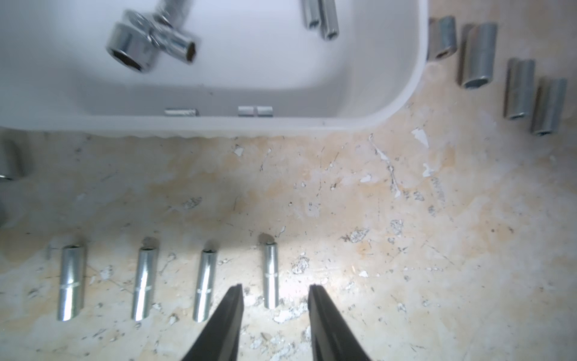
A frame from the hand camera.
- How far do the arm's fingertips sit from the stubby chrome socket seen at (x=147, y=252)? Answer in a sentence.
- Measured from the fingertips, the stubby chrome socket seen at (x=147, y=252) is 4.3 inches away.
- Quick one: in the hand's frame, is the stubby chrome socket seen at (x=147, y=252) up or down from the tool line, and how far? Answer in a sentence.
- In the tool frame, the vertical correction needed to align with the stubby chrome socket seen at (x=147, y=252) is 0.8 inches down.
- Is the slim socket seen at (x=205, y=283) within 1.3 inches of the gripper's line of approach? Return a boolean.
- False
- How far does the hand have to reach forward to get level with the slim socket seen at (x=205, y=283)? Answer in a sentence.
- Along the gripper's pointing direction, the slim socket seen at (x=205, y=283) lies ahead of the fingertips by 1.6 inches.
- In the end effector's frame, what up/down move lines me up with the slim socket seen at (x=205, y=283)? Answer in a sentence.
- The up/down offset of the slim socket seen at (x=205, y=283) from the tool axis, in the end effector's frame, is 1.7 inches down.
